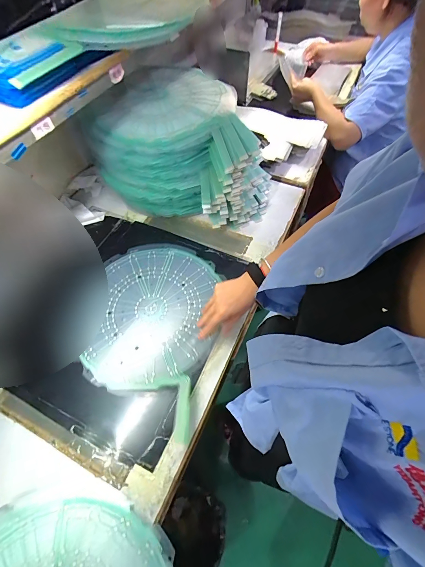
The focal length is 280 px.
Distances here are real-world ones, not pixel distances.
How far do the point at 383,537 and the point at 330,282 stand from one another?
19.0 centimetres

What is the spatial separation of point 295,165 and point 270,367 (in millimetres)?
791

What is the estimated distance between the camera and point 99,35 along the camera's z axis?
1.336ft

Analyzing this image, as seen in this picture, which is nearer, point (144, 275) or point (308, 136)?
point (144, 275)

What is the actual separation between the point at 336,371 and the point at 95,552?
0.465 m

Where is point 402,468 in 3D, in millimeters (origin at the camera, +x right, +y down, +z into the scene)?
(116, 113, 169)

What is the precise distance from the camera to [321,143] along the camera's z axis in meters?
0.885

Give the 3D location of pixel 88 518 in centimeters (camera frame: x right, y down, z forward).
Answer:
(-19.1, 36.3, 42.7)

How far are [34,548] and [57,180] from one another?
0.852m

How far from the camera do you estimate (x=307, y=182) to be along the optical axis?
2.715ft

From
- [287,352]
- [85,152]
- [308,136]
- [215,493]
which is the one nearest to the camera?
[287,352]

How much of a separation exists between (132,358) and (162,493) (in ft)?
0.781

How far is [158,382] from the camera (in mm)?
534

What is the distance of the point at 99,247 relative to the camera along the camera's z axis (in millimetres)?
728

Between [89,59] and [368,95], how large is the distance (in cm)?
85.0

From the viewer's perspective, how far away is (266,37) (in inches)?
50.24

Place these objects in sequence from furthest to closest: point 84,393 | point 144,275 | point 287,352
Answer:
1. point 144,275
2. point 84,393
3. point 287,352

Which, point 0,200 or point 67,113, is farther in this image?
point 67,113

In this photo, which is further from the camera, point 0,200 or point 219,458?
point 219,458

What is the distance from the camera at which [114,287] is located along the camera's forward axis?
66.7 cm

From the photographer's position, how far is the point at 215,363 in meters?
0.575

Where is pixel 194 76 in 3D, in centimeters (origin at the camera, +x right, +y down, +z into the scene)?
(-4.8, -55.3, 73.8)

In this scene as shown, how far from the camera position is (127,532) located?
0.417 metres
